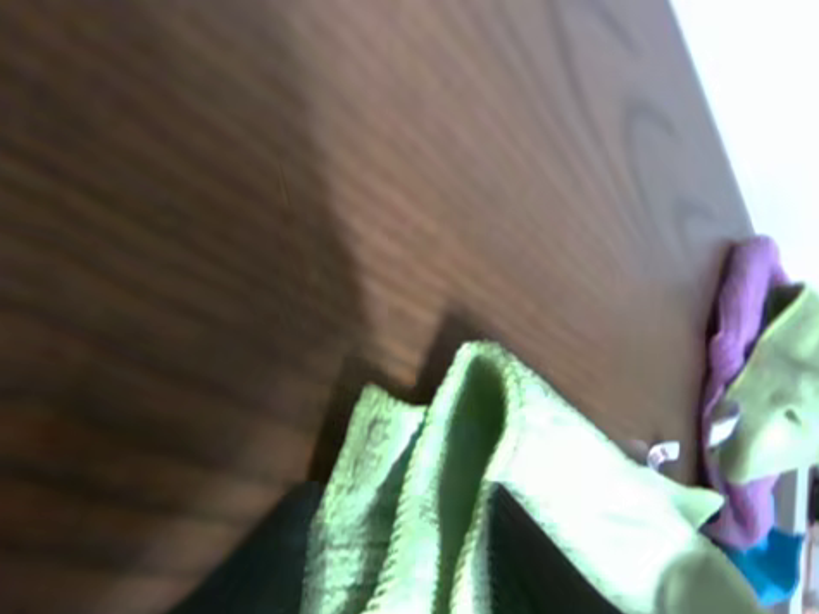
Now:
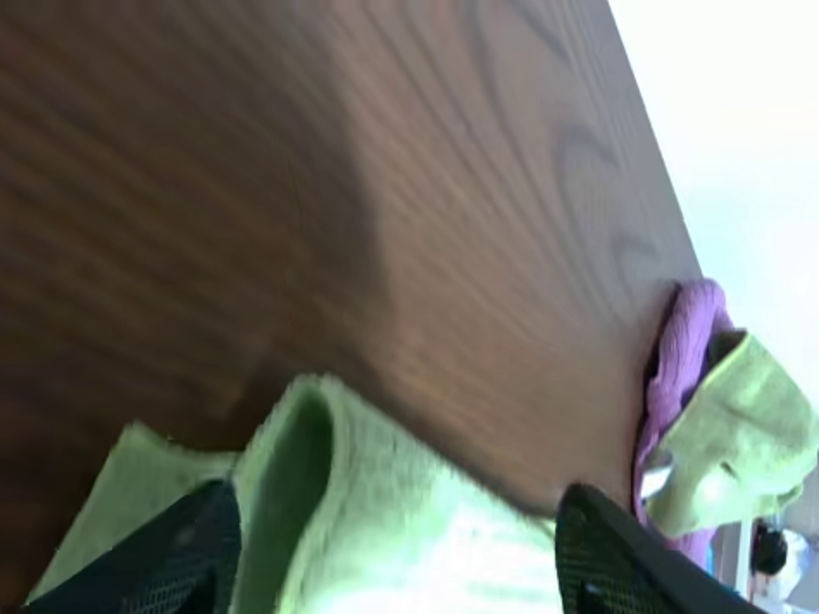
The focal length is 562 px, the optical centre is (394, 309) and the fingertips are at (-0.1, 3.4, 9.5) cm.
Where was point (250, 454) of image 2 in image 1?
[435, 407]
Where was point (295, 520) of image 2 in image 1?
[479, 454]
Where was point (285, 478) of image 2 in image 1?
[466, 423]
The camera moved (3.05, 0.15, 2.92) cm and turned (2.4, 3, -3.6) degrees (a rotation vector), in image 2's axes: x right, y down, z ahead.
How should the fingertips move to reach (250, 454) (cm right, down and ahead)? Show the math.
In image 1: (435, 407)
Lens distortion: small
With the camera's turn undone = (435, 407) rotated by (-2.4, -3, 3.6) degrees = (399, 433)
Parallax in x = 399 - 250 = 149 px
Pixels from centre = 399 - 394 = 5 px
Depth = (focal length × move right - pixels from centre × move ahead) / parallax = (562 × 3.05 - 5 × 2.92) / 149 = (1714.1 - 14.6) / 149 = 1699.5 / 149 = 11.4 cm
Right of the camera = (x - centre x) × depth / focal length = (250 - 394) × 11.4 / 562 = -2.9 cm
Down from the camera = (y - centre y) × depth / focal length = (454 - 309) × 11.4 / 562 = 2.9 cm
Offset = (right, down, depth) - fingertips = (-2.9, 2.9, 11.4) - (-0.1, 3.4, 9.5) = (-2.8, -0.5, 1.9) cm
Would closing now pinch that exact spot? no
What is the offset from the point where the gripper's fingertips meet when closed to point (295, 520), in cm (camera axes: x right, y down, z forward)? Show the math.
In image 1: (479, 454)
Lens distortion: small
With the camera's turn undone = (479, 454) rotated by (-2.4, -3, 3.6) degrees = (440, 483)
Parallax in x = 440 - 295 = 145 px
Pixels from centre = 440 - 394 = 46 px
Depth = (focal length × move right - pixels from centre × move ahead) / parallax = (562 × 3.05 - 46 × 2.92) / 145 = (1714.1 - 134.32) / 145 = 1579.78 / 145 = 10.9 cm
Right of the camera = (x - centre x) × depth / focal length = (295 - 394) × 10.9 / 562 = -1.9 cm
Down from the camera = (y - centre y) × depth / focal length = (520 - 309) × 10.9 / 562 = 4.1 cm
Offset = (right, down, depth) - fingertips = (-1.9, 4.1, 10.9) - (-0.1, 3.4, 9.5) = (-1.8, 0.7, 1.4) cm
Would closing now pinch that exact spot? maybe
